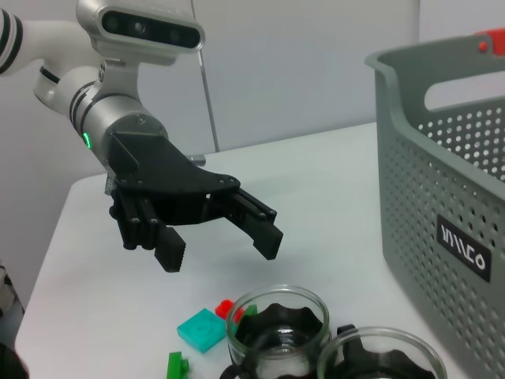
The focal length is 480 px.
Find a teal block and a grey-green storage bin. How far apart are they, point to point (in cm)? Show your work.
Teal block: at (203, 329), depth ≈ 38.8 cm
Grey-green storage bin: at (443, 163), depth ≈ 29.2 cm
Difference in the image plane ≈ 20.2 cm
Depth difference = 38.8 - 29.2 = 9.6 cm
Straight-line distance = √(difference in the image plane² + depth difference²) = √(20.2² + 9.6²) = 22.4 cm
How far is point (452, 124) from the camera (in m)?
0.445
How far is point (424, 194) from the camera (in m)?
0.329
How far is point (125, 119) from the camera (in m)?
0.403
